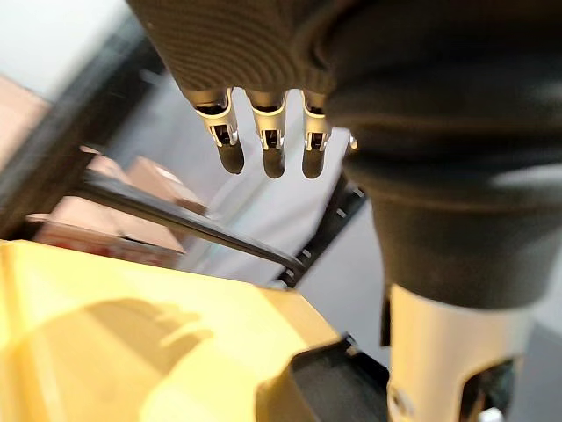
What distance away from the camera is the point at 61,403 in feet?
0.294

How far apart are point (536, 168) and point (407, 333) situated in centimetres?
4.0

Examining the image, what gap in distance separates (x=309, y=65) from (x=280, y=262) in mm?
468

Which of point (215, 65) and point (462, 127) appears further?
point (215, 65)

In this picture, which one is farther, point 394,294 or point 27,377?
point 27,377

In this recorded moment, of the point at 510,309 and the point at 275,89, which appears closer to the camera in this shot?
the point at 510,309

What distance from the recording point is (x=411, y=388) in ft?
0.205

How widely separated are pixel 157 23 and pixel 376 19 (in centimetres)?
4.7

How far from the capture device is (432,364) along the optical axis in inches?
2.27

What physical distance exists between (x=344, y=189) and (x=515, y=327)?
48.4 cm

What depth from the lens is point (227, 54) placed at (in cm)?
6.6

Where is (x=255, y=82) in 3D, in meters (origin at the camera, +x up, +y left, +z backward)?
(0.039, 0.010, -0.075)

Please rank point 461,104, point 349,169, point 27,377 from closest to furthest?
point 461,104
point 349,169
point 27,377

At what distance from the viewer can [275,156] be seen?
17.4 centimetres

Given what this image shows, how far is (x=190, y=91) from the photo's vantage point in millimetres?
91

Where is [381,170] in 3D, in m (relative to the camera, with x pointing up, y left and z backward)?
(0.010, -0.019, -0.056)

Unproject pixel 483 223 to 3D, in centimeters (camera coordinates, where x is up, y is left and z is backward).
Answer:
(-0.1, -3.3, -4.6)

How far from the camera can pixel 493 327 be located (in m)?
0.051

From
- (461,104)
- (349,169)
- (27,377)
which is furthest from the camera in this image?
(27,377)

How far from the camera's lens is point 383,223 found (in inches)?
2.44

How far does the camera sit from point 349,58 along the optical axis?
0.176 ft

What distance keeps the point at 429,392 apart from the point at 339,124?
6.4 cm
